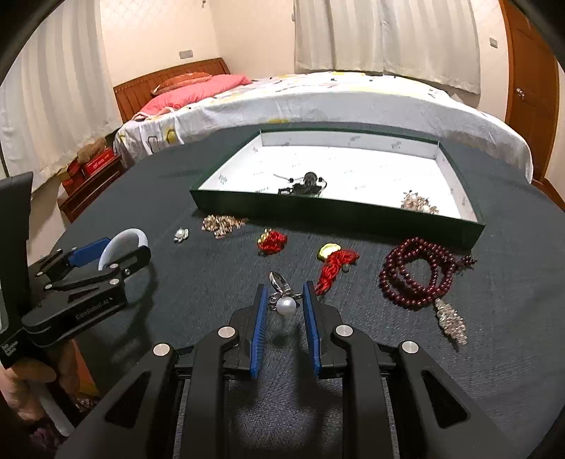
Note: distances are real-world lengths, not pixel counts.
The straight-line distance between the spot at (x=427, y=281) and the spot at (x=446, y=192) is 15.4 cm.
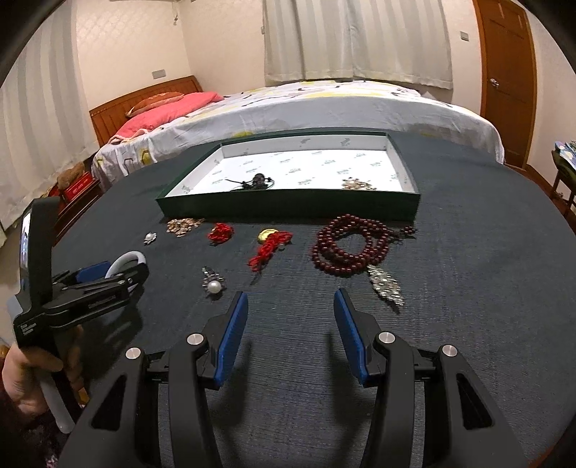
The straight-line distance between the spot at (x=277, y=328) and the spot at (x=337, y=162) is 26.7 cm.
